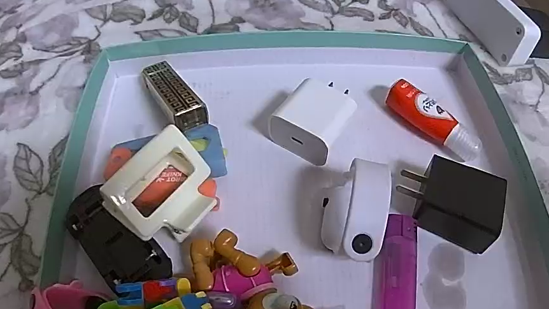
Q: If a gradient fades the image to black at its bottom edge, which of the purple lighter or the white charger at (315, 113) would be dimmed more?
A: the purple lighter
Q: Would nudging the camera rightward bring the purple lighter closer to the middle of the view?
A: yes
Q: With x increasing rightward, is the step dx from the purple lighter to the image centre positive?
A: no
